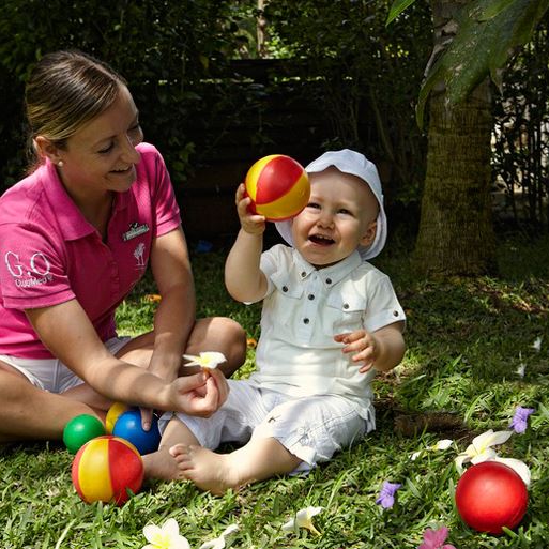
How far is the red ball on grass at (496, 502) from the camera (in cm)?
210.7
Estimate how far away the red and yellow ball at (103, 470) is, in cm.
235.4
